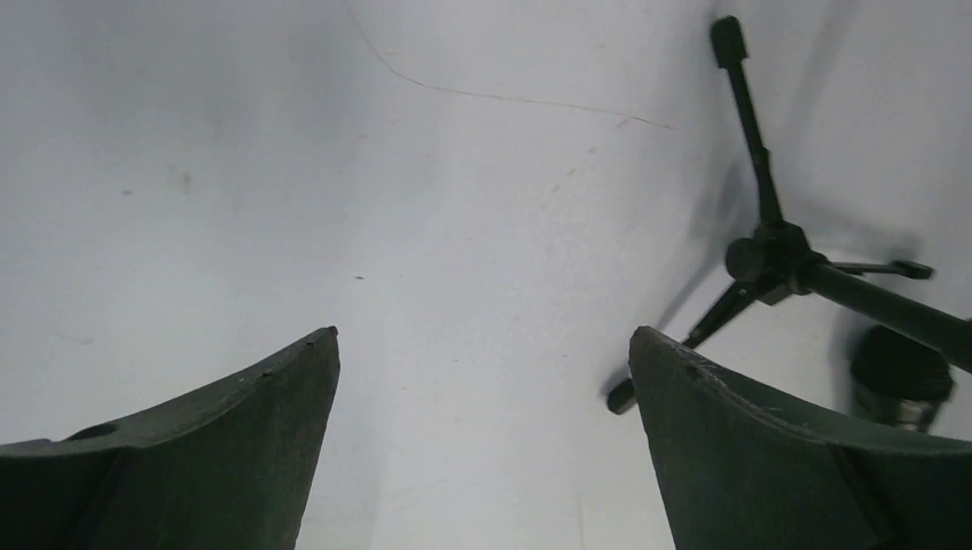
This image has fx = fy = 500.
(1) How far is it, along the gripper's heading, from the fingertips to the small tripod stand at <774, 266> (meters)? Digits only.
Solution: 0.080
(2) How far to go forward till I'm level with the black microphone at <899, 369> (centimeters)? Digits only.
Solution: 6.2
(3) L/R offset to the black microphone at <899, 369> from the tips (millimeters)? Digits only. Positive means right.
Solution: +245
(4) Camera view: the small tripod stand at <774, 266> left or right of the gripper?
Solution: right
